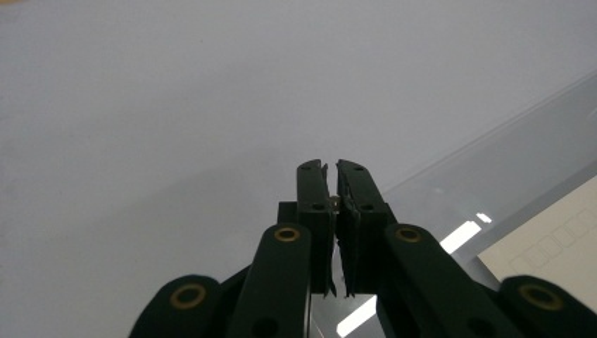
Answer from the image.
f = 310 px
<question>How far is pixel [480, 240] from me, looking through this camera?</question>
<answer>0.155 m</answer>
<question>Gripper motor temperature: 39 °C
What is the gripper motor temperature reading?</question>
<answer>The gripper motor temperature reads 39 °C.</answer>
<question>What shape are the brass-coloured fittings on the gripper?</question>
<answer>Round rings</answer>
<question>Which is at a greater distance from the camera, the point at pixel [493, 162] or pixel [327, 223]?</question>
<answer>The point at pixel [493, 162]</answer>
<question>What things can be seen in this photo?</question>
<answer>A black gripper, a pale surface, a clear sheet and a cream paper-like item</answer>
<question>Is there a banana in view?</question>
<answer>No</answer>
